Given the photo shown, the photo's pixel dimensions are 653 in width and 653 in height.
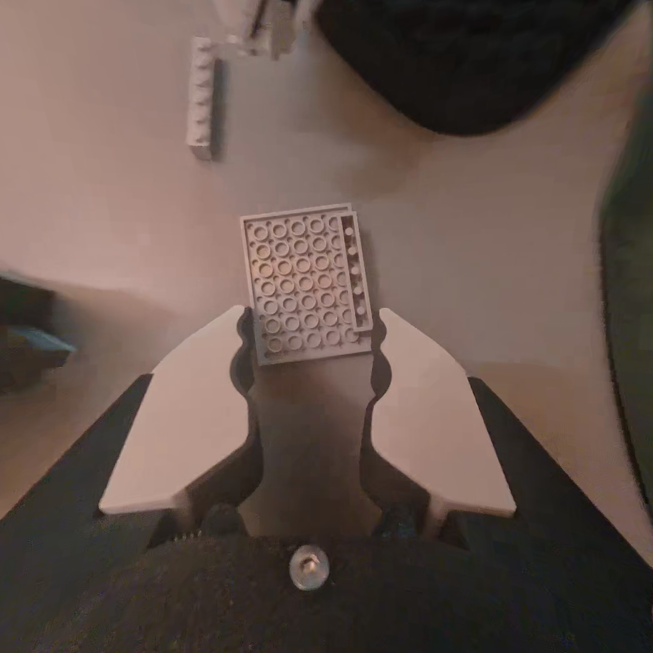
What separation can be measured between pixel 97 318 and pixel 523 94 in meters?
0.21

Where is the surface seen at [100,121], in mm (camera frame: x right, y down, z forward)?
(-100, -90, 148)

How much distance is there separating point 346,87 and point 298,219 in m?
0.07

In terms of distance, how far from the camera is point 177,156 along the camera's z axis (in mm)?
150

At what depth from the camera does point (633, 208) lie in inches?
5.98

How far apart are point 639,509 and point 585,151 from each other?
6.56 inches

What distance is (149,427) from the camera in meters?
0.07

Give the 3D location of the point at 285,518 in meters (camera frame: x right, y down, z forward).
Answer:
(-0.018, 0.081, 0.138)

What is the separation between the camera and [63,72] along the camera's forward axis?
0.15m

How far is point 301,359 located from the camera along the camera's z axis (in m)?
0.14

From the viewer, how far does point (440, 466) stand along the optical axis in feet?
0.22

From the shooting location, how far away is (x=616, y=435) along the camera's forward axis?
0.15 m

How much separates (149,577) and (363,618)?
0.098 ft

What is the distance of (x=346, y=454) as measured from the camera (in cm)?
14.3

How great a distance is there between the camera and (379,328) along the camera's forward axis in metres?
0.12

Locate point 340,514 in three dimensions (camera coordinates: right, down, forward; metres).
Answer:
(0.005, 0.080, 0.140)

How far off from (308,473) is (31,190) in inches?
6.67

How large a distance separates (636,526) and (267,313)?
187 mm
